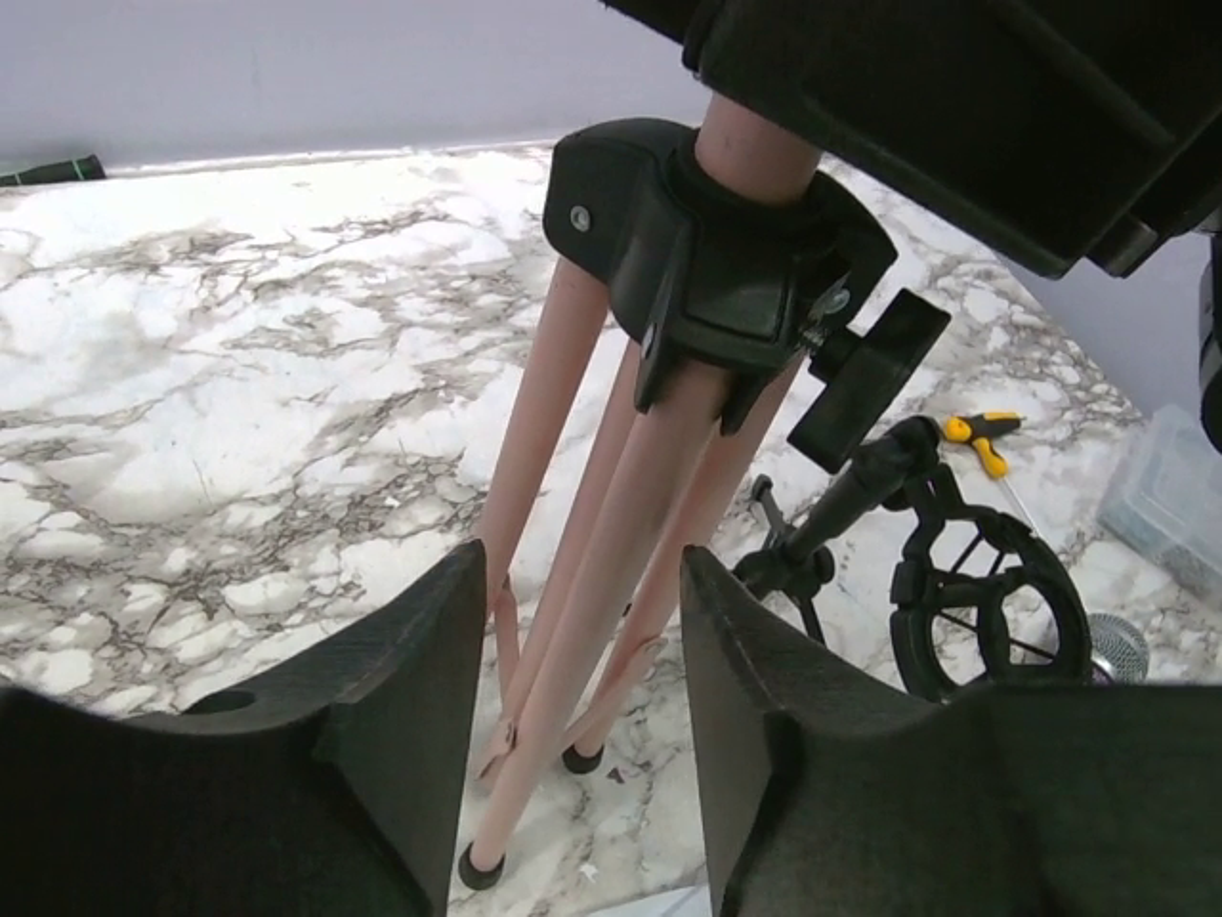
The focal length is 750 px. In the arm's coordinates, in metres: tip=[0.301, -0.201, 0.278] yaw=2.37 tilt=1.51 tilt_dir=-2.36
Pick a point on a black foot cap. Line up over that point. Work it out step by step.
Black foot cap: at (478, 879)
Where the gripper would land: (459, 825)
Offset right in the image: about 0.010 m
Offset up in the image: about -0.023 m
Image right, in the arm's axes = (cos(yaw), sin(yaw)) = (cos(2.37), sin(2.37)) = (-0.717, 0.697)
Image up, in the arm's axes = (-sin(yaw), cos(yaw)) = (-0.697, -0.717)
Move = offset right * image right + offset up * image up = 0.010 * (-0.717, 0.697) + (-0.023) * (-0.697, -0.717) = (0.009, 0.023) m
Goal = tip + move = (0.301, -0.201) + (0.009, 0.023) = (0.310, -0.178) m
Length of the move = sqrt(0.009^2 + 0.023^2) = 0.025 m
Already lined up (within 0.02 m)? 0.025 >= 0.02, so no
